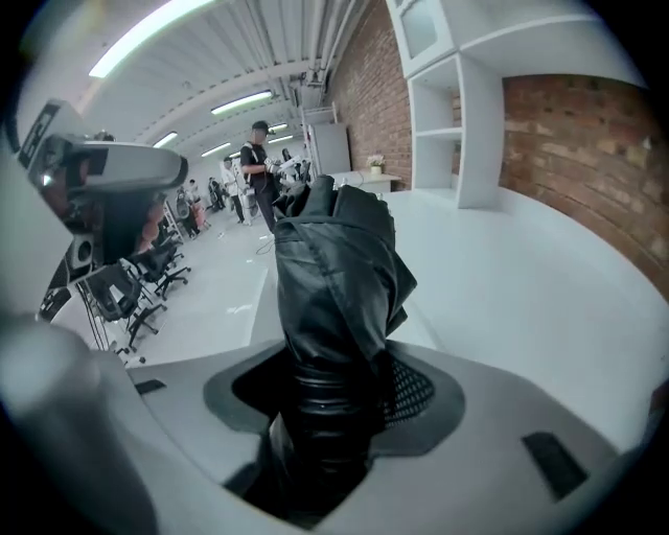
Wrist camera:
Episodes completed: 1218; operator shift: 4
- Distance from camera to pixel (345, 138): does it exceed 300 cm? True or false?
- false
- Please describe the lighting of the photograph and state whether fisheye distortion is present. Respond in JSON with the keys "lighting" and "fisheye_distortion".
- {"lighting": "bright", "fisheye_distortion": true}
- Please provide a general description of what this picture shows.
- A wide-angle view from a robot-mounted camera shows a black, wrapped hand-like device in front of a white surface, with a brick wall, white shelving, office chairs and several people in a bright room.
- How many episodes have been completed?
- A total of 1218 episodes have been completed.
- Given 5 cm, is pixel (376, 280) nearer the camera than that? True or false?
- false
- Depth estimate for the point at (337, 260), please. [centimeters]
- I'd say 8.3 cm.
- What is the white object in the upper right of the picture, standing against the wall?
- A white shelving unit
